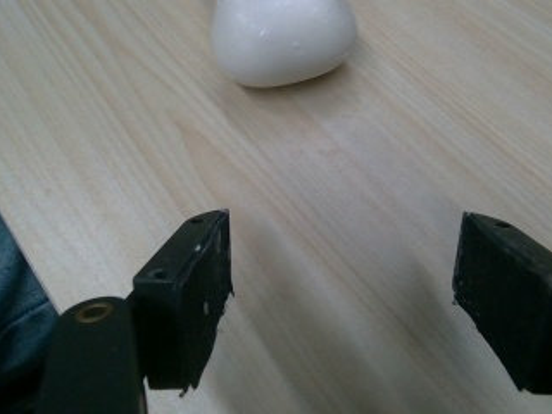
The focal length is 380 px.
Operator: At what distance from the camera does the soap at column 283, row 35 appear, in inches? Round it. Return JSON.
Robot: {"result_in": 5}
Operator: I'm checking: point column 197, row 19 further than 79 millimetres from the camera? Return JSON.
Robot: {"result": true}
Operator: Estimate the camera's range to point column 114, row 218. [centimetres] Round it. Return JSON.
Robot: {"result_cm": 14}
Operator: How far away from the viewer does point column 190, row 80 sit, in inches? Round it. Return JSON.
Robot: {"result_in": 6}
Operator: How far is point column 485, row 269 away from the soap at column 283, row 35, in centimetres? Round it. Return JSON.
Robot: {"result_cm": 9}
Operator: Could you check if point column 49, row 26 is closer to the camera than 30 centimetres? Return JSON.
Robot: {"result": true}
